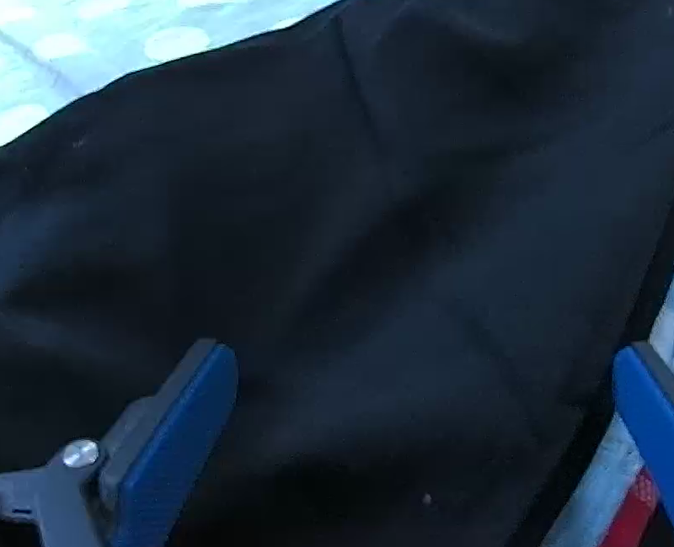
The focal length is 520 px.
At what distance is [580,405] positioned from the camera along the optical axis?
0.11m

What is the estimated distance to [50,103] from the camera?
17.8 centimetres

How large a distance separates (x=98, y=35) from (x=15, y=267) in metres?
0.15

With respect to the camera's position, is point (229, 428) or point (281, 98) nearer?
point (229, 428)

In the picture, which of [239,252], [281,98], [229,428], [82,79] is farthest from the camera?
[82,79]

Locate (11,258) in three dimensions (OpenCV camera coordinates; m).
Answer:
(-0.090, -0.001, 0.122)

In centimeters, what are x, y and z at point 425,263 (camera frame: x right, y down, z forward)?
(2.3, -0.2, 13.2)

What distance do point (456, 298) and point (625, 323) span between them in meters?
0.04

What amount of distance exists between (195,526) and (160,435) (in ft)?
0.09

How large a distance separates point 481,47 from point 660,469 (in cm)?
14.7

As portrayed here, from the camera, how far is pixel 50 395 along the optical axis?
105 millimetres

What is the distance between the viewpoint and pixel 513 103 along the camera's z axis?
15.8 cm

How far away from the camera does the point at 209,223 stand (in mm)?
134

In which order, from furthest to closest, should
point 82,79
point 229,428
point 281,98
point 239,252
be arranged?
1. point 82,79
2. point 281,98
3. point 239,252
4. point 229,428

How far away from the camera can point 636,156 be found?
135 millimetres

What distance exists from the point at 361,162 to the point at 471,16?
0.269 ft

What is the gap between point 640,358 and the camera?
0.09 m

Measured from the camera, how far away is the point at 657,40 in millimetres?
155

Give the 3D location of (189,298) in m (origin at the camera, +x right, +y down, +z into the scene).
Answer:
(-0.037, 0.007, 0.125)

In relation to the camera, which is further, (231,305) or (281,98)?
(281,98)

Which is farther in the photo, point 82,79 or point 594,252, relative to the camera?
point 82,79

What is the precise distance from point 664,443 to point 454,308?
5.9cm

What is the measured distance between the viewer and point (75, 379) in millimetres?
107
